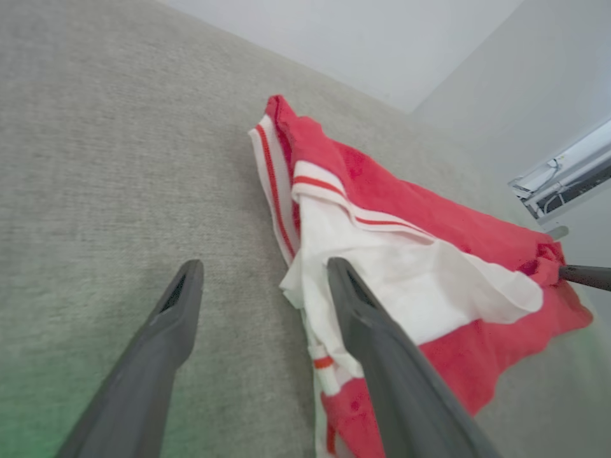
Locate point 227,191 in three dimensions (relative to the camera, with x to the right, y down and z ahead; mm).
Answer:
(-40, -20, 155)

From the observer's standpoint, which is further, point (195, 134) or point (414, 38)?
point (414, 38)

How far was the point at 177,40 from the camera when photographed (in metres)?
0.207

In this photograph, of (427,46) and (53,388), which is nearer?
(53,388)

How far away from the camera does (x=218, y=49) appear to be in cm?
23.2

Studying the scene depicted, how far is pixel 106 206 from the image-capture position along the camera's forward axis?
11.6 cm

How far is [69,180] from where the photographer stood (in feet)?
0.367

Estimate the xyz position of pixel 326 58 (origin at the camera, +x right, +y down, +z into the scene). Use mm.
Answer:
(36, -307, 559)

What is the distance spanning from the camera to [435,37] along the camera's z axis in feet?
1.979

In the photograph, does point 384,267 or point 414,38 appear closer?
point 384,267

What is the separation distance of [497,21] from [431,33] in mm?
148

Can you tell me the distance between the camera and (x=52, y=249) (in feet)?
0.320

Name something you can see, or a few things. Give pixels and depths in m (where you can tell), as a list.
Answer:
- garment (436, 217)
- pale wall (372, 39): 0.560 m

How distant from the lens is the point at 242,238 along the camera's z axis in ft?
0.479

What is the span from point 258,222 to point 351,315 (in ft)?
0.279

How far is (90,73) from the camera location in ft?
0.473

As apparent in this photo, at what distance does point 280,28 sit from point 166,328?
1.738ft

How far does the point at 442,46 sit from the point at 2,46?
0.707m
